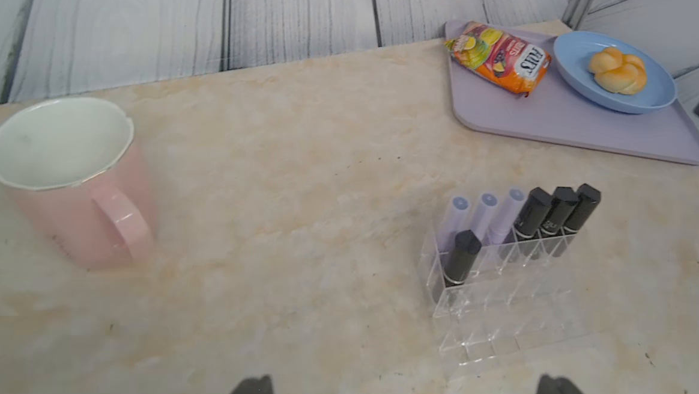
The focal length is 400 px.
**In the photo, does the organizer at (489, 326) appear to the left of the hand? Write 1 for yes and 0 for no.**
0

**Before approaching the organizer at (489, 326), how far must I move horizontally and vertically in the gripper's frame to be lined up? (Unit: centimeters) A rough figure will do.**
right: 8cm; down: 19cm

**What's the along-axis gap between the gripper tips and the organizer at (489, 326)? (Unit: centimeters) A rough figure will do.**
about 18cm

